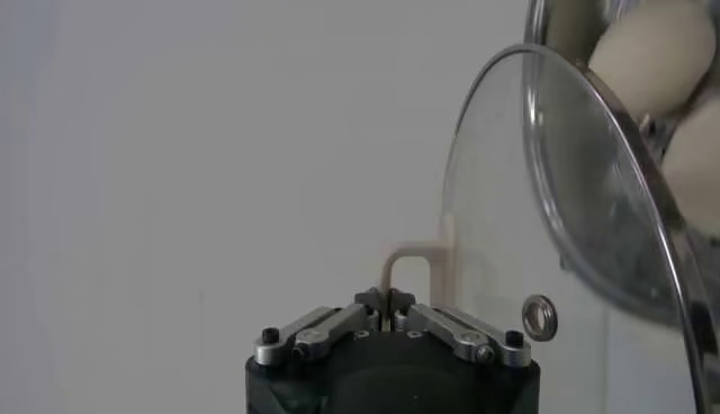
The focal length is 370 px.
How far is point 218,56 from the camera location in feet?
1.70

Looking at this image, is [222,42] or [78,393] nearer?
[222,42]

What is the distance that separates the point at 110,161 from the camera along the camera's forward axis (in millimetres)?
529

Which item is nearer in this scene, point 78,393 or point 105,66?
point 105,66

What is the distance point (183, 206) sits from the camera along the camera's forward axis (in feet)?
1.76

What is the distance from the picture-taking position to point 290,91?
0.53 meters

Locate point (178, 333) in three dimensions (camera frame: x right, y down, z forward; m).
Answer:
(-0.278, 0.189, 0.557)

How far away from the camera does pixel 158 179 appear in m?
0.53

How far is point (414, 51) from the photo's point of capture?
0.52m

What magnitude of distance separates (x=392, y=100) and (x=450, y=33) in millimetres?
126

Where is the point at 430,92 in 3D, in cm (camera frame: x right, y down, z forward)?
(9.7, -16.5, 52.8)

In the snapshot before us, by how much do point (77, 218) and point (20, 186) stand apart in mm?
89

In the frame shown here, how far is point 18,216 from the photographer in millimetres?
534

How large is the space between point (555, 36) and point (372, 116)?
0.898 feet

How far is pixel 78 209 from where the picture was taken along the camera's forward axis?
535 millimetres

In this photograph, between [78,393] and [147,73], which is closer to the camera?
[147,73]

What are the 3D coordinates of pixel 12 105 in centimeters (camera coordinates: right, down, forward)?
(-49.2, -14.6, 51.7)

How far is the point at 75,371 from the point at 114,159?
1.089 ft

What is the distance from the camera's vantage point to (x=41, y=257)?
0.54m

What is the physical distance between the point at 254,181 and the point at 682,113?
1.540ft

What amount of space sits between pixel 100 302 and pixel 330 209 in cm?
37.4
